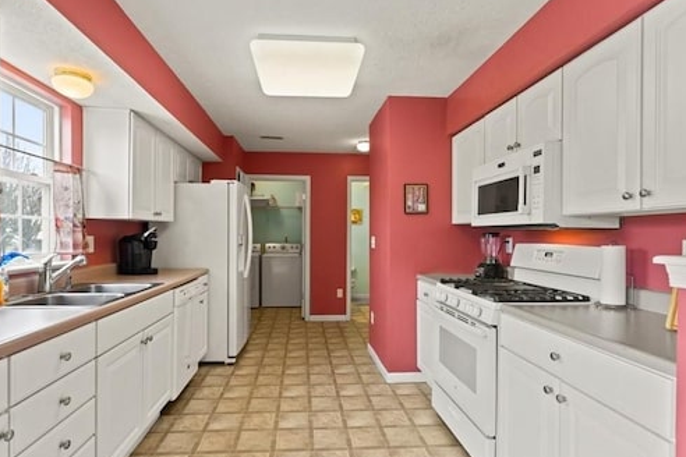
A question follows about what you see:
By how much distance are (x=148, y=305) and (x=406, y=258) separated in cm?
201

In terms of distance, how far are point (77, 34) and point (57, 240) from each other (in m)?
1.33

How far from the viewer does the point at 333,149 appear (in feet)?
18.2

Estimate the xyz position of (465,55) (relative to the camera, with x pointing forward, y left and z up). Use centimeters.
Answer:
(265, -78, 111)

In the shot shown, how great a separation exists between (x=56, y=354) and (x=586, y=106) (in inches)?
94.5

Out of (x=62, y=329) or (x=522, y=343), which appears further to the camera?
(x=522, y=343)

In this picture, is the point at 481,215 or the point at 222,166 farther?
the point at 222,166

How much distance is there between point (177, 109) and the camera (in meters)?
2.99

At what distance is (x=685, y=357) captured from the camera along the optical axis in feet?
3.36

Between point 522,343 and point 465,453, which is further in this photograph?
point 465,453

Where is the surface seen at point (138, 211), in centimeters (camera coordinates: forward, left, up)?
(287, 150, 13)

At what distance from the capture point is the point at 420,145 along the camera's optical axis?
3416 millimetres

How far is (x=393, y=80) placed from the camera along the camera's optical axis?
304 cm

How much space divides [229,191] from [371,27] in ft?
6.61

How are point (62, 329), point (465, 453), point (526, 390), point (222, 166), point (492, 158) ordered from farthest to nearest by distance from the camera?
point (222, 166) → point (492, 158) → point (465, 453) → point (526, 390) → point (62, 329)

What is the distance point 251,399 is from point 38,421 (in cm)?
176

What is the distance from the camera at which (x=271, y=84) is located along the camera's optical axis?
253 centimetres

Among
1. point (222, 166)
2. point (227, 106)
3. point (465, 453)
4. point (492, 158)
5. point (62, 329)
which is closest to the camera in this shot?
point (62, 329)

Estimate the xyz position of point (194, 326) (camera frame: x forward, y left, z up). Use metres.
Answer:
(3.15, 1.20, -0.79)

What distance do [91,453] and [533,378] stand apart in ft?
6.19

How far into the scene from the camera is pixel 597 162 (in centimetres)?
179

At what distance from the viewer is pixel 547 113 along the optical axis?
7.08ft

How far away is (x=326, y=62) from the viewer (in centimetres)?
237
